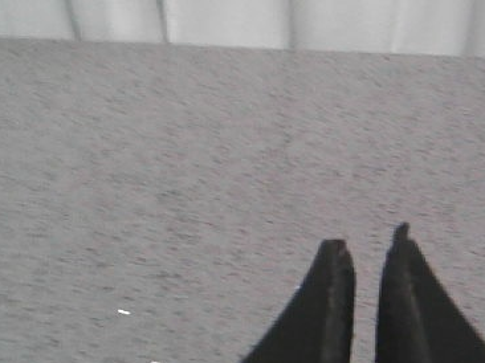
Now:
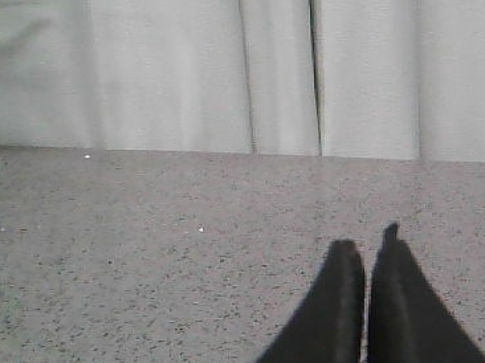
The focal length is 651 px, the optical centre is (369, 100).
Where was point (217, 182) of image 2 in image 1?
[24, 94]
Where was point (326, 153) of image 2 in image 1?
[173, 38]
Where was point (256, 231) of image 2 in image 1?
[78, 185]
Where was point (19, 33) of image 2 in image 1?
out of view
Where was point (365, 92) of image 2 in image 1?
out of view
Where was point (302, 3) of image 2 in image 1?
out of view
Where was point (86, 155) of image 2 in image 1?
out of view
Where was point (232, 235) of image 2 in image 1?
[44, 195]
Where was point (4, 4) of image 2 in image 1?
out of view
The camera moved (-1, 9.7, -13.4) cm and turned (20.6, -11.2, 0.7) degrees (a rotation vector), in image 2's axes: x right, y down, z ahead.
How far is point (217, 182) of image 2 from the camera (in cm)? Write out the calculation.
Match in image 1: (24, 94)
Lens distortion: small
Without the rotation = (24, 94) rotated by (-20.6, 11.2, -0.7) degrees = (160, 333)
Parallax in y = 333 − 182 = 151 px
Pixels from centre = 333 − 100 = 233 px
Depth = (focal length × move down − pixels from centre × move ahead) / parallax = (651 × 9.7 − 233 × (-13.4)) / 151 = (6314.7 − (-3122.2)) / 151 = 9436.9 / 151 = 62.5 cm
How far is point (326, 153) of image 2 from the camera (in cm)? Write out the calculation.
Match in image 1: (173, 38)
Lens distortion: small
Without the rotation = (173, 38) rotated by (-20.6, 11.2, -0.7) degrees = (304, 277)
Parallax in y = 277 − 153 = 124 px
Pixels from centre = 277 − 100 = 177 px
Depth = (focal length × move down − pixels from centre × move ahead) / parallax = (651 × 9.7 − 177 × (-13.4)) / 124 = (6314.7 − (-2371.8)) / 124 = 8686.5 / 124 = 70.1 cm
